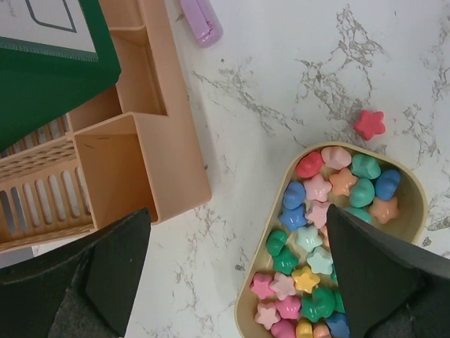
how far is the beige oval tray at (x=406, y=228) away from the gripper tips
0.148 meters
